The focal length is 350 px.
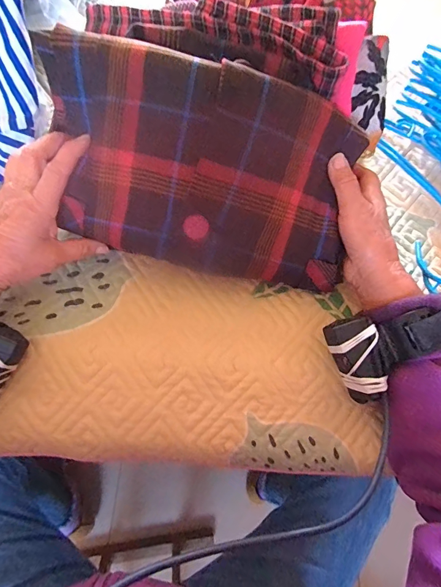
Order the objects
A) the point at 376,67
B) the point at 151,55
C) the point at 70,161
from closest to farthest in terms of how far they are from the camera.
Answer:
the point at 151,55 → the point at 70,161 → the point at 376,67

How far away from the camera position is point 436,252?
1.291 ft

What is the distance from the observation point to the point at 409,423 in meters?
0.285

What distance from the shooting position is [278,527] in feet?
1.665

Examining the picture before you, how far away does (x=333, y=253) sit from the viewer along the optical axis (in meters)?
0.332

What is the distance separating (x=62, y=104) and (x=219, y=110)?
142 millimetres

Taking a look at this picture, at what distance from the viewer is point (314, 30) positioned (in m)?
0.277

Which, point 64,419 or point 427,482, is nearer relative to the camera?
point 427,482

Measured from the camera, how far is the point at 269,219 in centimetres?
30.0

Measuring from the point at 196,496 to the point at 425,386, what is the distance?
2.544ft

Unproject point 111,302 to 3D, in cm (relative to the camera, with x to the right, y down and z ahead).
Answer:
(-10.7, 0.9, 34.5)

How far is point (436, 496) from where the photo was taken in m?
0.274

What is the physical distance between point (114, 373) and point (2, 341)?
0.095m

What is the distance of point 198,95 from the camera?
26.5 cm

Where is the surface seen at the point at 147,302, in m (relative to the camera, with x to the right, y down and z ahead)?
(-0.072, 0.009, 0.348)

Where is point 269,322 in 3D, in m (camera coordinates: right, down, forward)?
(0.048, 0.029, 0.345)

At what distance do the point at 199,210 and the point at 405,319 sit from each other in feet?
0.634

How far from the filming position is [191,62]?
0.851ft

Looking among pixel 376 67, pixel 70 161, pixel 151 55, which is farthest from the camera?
pixel 376 67

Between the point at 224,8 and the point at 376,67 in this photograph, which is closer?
the point at 224,8

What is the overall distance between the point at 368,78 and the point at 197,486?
35.93 inches

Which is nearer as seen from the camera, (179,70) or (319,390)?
(179,70)

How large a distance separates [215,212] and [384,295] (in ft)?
0.539
